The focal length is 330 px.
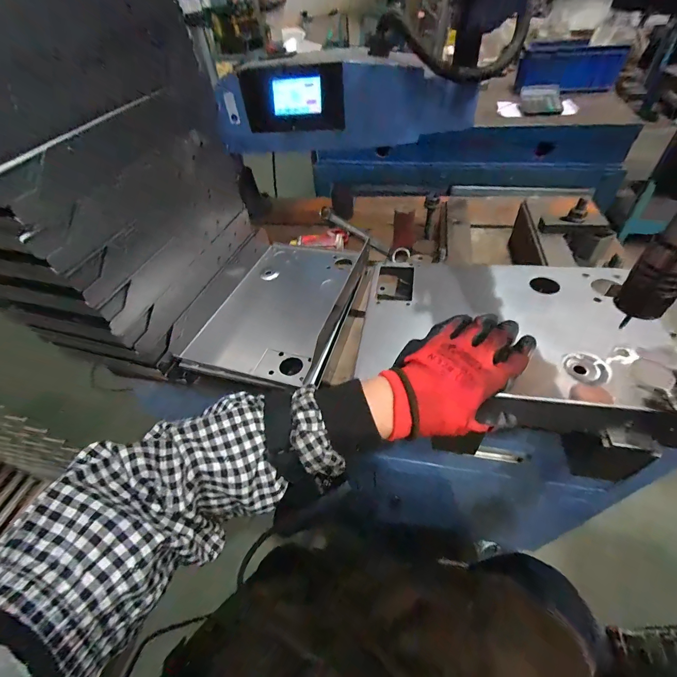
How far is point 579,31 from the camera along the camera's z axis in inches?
69.28

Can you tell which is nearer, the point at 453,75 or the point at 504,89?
the point at 453,75

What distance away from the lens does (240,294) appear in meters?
0.566

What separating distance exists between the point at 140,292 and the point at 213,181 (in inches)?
8.28

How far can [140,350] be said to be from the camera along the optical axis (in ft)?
1.372

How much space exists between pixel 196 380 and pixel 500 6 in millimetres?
763

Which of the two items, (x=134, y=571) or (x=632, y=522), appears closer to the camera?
(x=134, y=571)

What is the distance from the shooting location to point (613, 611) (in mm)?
789

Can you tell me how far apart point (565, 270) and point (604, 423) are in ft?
0.650

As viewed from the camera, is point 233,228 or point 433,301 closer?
point 433,301

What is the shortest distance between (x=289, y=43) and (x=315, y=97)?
0.912 meters

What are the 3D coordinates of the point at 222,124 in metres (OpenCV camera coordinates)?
(-0.245, -0.453, 0.697)

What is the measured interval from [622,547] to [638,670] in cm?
23.3

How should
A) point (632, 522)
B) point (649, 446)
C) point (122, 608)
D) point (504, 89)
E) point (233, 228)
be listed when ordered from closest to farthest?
point (122, 608), point (649, 446), point (233, 228), point (632, 522), point (504, 89)

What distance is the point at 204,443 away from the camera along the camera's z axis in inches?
9.60

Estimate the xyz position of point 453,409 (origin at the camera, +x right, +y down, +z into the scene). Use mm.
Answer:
(94, 58, 268)

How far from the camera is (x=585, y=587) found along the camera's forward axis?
0.839 metres

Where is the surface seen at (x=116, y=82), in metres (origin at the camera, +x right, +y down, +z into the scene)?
(-0.291, -0.336, 0.432)

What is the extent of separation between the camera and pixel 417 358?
29.5 centimetres

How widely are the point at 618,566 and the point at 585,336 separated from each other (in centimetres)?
86.2

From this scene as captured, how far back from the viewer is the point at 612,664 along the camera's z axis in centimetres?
74.7

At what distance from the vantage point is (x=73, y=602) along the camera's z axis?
0.567 ft

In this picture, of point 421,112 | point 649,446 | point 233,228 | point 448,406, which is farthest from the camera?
point 421,112
